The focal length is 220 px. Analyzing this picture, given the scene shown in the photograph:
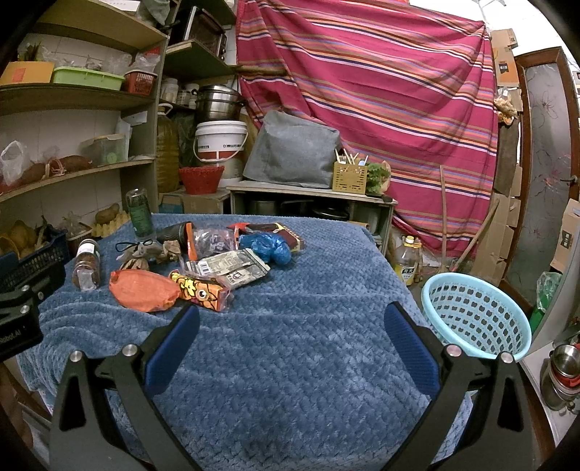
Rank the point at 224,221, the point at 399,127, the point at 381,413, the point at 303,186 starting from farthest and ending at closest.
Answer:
the point at 399,127 > the point at 303,186 > the point at 224,221 > the point at 381,413

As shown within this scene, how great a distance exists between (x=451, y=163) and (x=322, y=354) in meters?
1.558

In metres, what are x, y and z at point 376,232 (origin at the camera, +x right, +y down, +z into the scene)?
(0.404, -0.027, 1.010)

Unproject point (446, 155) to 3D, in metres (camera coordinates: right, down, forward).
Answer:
(1.040, -0.556, 1.159)

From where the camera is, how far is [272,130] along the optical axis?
3.228 feet

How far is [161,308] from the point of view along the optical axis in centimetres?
25.0

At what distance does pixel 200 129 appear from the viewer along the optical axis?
1044mm

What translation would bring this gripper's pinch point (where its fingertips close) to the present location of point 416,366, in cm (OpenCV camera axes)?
(5.0, 1.5, -6.0)

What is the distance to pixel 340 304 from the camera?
0.974 feet

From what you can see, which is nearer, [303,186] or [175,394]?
[175,394]

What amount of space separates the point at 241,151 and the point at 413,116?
1076 mm

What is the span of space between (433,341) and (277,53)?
1.497 meters

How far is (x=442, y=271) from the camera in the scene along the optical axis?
124.0cm

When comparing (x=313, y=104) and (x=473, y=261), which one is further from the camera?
(x=473, y=261)

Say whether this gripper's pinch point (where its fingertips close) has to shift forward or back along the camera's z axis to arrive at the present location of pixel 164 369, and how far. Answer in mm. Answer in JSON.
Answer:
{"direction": "back", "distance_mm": 65}

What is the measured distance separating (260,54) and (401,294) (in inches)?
58.72

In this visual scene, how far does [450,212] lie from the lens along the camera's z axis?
125.5cm

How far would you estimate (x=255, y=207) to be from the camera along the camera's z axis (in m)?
1.092

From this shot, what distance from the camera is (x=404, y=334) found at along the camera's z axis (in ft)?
0.277

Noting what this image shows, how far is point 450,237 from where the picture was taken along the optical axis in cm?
129.4

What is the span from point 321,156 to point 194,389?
0.971 meters

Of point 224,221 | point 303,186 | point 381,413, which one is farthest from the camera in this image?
point 303,186

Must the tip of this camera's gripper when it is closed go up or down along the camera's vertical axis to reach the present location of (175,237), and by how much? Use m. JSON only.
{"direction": "up", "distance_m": 0.038}

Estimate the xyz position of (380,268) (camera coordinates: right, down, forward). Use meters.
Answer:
(0.170, 0.058, 0.399)

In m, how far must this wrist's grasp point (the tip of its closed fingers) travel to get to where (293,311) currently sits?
0.167

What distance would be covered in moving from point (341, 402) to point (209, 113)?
1.287m

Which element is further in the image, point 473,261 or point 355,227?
point 473,261
